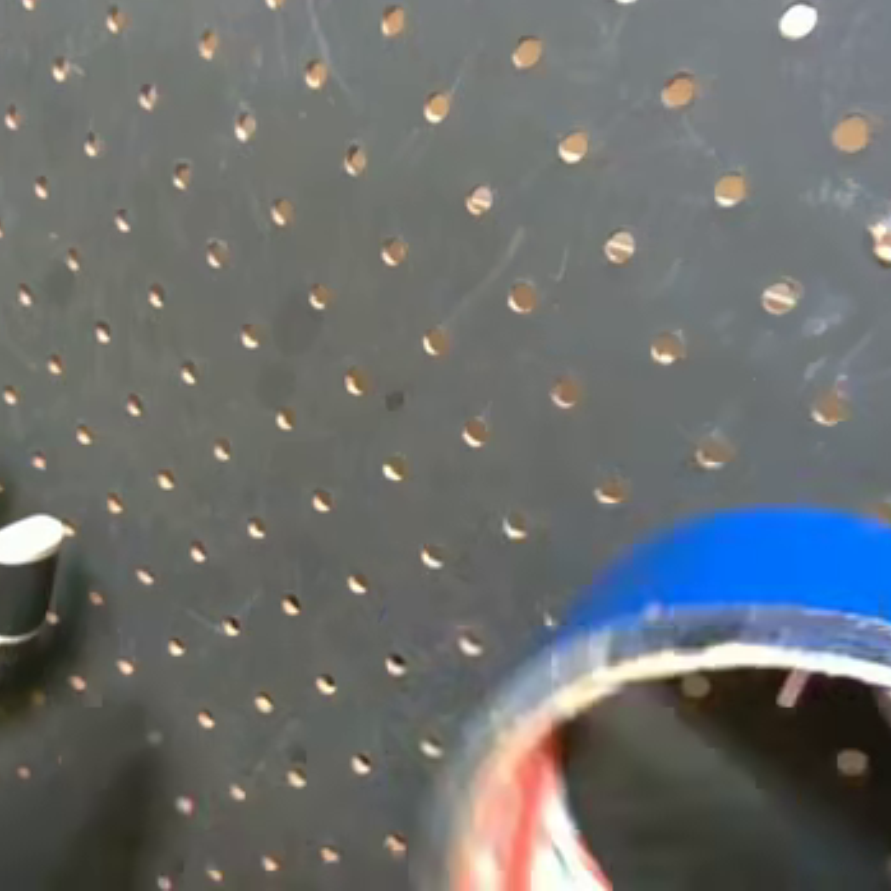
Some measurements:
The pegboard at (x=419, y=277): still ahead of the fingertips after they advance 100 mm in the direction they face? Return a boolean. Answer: False
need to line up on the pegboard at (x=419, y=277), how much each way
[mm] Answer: right by 5, up by 25
